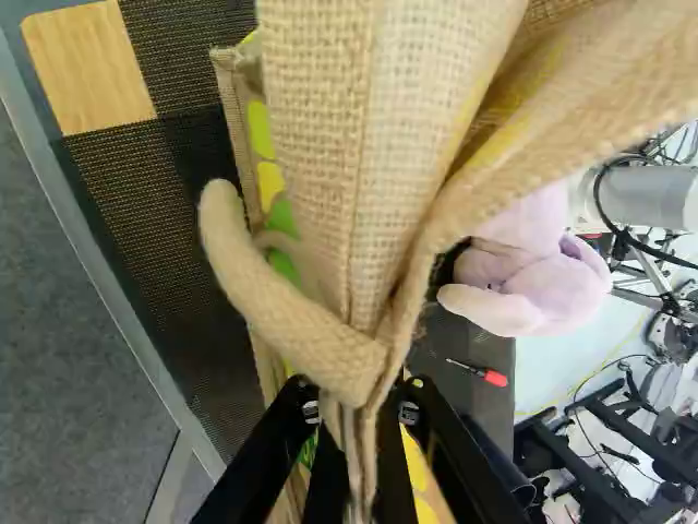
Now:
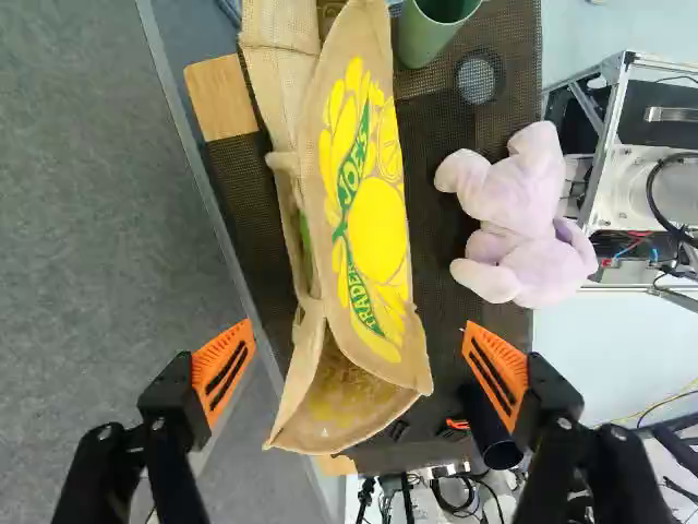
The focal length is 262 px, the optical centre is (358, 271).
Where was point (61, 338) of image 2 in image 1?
out of view
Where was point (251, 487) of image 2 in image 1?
out of view
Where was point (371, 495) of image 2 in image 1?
out of view
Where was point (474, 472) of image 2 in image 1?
hidden
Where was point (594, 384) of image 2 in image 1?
[536, 372]
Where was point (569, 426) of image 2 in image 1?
on the gripper
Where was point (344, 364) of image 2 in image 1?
hidden
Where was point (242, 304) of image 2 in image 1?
[152, 385]
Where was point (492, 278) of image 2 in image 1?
[505, 309]
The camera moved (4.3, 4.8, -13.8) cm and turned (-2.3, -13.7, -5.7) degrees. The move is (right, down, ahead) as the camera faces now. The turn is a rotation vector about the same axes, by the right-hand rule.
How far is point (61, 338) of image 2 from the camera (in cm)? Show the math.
In image 1: out of view, so can't triangulate
Depth by eye ~ 23.3 cm
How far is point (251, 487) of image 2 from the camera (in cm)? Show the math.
In image 1: out of view, so can't triangulate
Depth by eye ~ 48.3 cm
